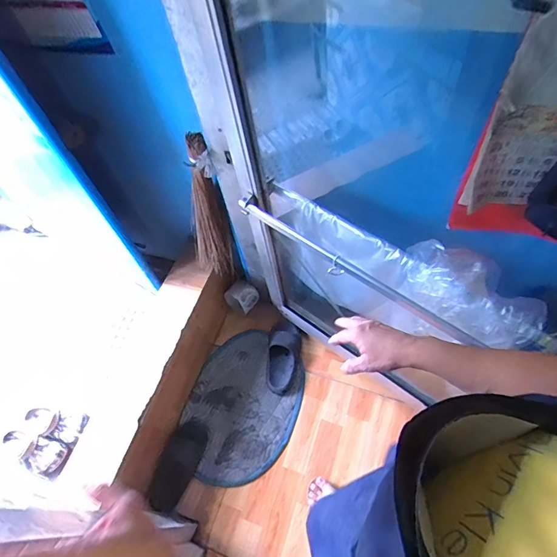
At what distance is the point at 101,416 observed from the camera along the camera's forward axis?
135.7 centimetres

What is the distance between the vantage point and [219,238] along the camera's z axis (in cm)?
126.2

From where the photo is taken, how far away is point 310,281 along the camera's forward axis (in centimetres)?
117.7

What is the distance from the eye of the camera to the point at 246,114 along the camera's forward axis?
767mm

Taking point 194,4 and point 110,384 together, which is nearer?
point 194,4

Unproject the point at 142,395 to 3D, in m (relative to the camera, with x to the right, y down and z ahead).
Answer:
(-0.434, 0.374, 1.240)

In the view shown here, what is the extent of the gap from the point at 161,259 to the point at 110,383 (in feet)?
1.849

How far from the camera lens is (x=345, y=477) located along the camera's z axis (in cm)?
129.7

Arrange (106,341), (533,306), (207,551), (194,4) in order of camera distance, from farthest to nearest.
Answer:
(106,341) > (207,551) > (533,306) > (194,4)

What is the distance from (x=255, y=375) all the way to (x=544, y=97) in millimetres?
1165

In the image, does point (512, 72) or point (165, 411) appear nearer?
point (512, 72)

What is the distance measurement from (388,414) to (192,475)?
0.701 meters

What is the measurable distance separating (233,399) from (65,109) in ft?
3.591

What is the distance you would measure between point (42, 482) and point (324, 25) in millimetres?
2322

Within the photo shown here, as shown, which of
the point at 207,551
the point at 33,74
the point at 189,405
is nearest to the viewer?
the point at 33,74

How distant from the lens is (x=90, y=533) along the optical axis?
32.1 cm

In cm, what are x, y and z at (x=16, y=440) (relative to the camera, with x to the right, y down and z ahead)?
(-94.2, 58.3, 139.1)

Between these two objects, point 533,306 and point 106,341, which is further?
point 106,341

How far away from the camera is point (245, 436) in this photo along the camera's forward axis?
1.366 m

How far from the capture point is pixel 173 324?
1347 mm

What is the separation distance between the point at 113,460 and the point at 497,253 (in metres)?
1.245

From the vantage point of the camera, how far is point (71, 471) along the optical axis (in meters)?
1.260

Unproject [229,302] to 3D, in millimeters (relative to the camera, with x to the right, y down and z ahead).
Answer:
(-206, 100, 1613)
